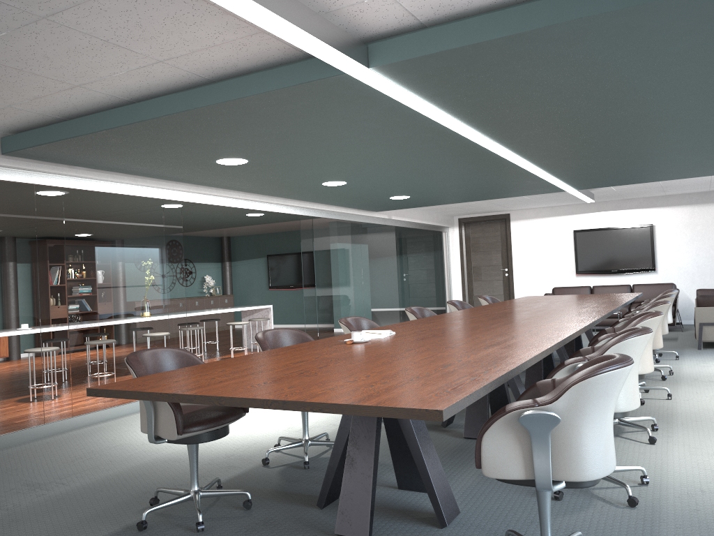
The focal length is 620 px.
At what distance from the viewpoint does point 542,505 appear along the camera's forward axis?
2.08 m

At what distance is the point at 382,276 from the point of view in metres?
9.62

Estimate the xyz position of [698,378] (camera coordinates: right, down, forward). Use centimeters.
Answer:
(306, 99, 555)

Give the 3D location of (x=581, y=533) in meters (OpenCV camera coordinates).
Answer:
(0.82, 0.97, 2.25)

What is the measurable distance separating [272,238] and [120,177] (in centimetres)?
933

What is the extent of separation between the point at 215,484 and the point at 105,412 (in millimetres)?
2177

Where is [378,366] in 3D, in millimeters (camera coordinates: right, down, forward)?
(86, 384, 2423)

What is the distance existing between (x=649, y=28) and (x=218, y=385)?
2248 millimetres

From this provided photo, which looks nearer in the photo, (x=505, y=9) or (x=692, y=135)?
(x=505, y=9)

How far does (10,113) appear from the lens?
386 centimetres

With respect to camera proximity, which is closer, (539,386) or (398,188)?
(539,386)

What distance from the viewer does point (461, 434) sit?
4.05 meters

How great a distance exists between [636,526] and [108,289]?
424 cm

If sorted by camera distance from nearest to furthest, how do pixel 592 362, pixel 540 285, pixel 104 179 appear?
1. pixel 592 362
2. pixel 104 179
3. pixel 540 285

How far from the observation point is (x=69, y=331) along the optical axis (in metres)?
4.80

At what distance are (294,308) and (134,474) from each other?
10.7 meters

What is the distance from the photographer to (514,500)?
2.84 meters

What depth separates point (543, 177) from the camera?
655cm

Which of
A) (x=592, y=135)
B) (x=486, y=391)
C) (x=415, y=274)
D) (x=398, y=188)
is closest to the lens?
(x=486, y=391)

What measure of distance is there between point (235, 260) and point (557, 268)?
761 centimetres

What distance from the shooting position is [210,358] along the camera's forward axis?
9.00 meters

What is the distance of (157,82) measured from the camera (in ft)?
11.2

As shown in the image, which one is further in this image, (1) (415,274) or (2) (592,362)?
(1) (415,274)
